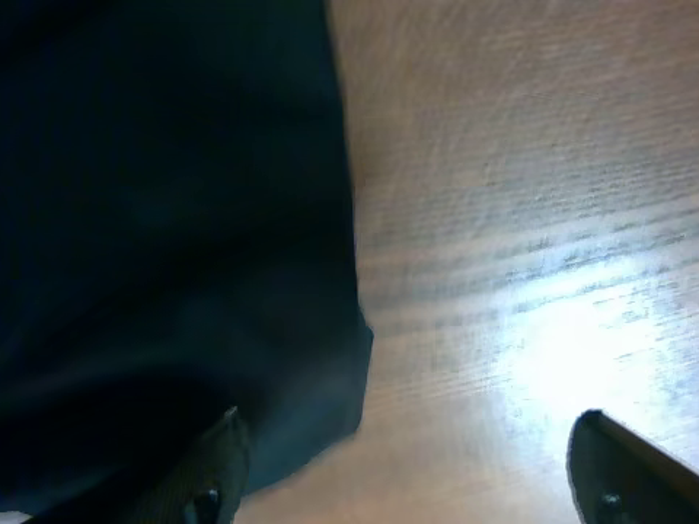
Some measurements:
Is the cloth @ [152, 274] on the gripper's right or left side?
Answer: To reach the cloth, the hand has to go left.
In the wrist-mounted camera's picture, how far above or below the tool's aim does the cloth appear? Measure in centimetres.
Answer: Viewed through the wrist-mounted camera, the cloth is displaced vertically from the gripper's boresight by 1.5 cm up.
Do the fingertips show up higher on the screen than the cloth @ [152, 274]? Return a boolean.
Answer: False.
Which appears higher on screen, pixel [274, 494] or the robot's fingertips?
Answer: In the photo, the robot's fingertips appear higher than pixel [274, 494].
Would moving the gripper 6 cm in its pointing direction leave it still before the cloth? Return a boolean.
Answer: false
